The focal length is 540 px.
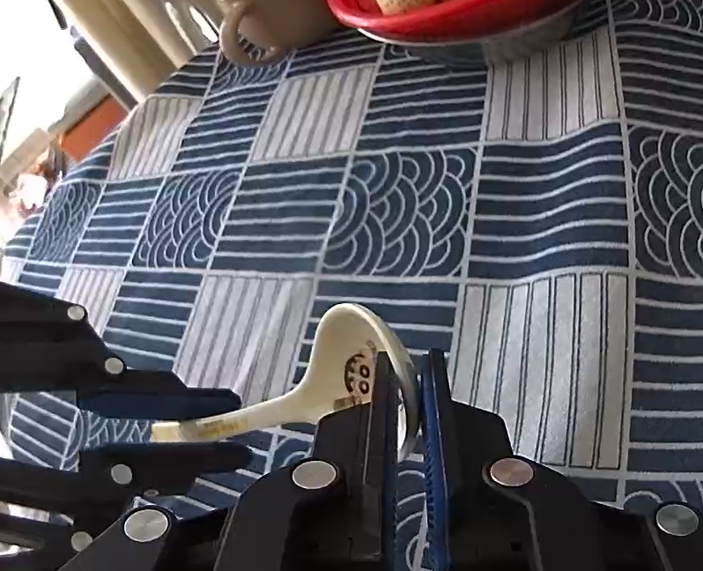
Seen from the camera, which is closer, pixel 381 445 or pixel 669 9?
pixel 381 445

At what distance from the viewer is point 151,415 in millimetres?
192

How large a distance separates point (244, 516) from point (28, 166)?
2.350 metres

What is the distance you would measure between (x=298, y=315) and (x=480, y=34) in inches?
6.25

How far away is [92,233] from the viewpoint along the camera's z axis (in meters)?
0.375

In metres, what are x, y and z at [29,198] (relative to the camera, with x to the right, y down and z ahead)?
(-1.271, -0.307, 1.840)

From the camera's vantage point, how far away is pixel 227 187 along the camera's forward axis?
32.6 centimetres

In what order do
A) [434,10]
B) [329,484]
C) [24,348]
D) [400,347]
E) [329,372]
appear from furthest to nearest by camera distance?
[434,10]
[24,348]
[329,372]
[400,347]
[329,484]

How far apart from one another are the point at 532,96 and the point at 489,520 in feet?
0.785

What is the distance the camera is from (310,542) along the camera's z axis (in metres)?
0.074

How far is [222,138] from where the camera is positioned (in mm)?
352

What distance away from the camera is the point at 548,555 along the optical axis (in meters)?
0.062

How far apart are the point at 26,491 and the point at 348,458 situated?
0.115 metres

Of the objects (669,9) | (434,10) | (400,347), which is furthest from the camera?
(669,9)

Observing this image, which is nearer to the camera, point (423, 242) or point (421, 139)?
point (423, 242)

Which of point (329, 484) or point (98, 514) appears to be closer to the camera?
point (329, 484)

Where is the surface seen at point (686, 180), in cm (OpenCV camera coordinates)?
(14.5, -4.3, 20.0)

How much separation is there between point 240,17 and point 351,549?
324 mm

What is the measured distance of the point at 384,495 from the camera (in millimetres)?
81

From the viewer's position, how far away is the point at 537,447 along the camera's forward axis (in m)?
0.182

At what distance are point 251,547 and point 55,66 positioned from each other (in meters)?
2.197

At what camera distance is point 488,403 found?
0.654 feet

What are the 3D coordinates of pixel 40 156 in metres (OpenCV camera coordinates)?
(-1.336, -0.511, 1.987)
